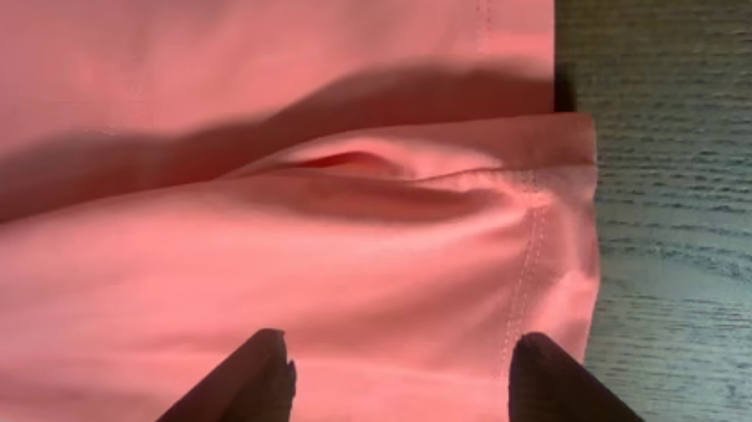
Along the tool's pointing axis, how far past the tip is the pink cloth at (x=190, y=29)?
[a] 41 mm [b] 87 mm

[b]

How far should you strafe to line up with the pink cloth?
[a] 58 mm left [b] 58 mm right

[a]

End effector frame, image vertical: up or down toward the pink cloth?
[a] up [b] down

[a]

